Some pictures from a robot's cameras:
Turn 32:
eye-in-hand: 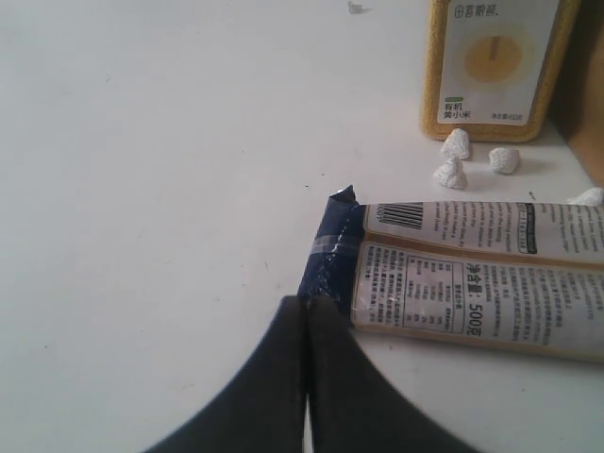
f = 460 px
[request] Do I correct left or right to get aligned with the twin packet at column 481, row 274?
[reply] Right.
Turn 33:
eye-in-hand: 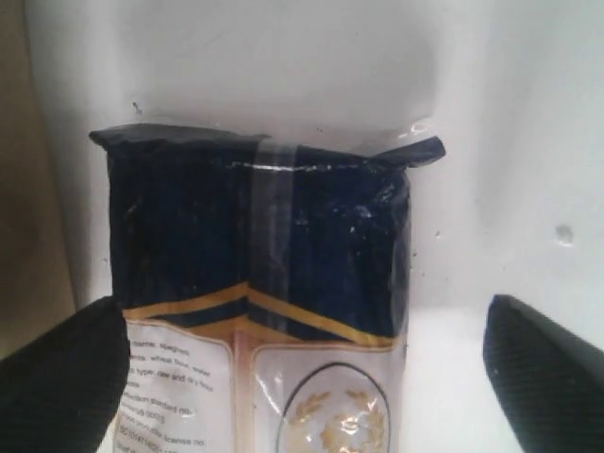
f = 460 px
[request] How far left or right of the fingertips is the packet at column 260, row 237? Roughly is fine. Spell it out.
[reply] One centimetre left.
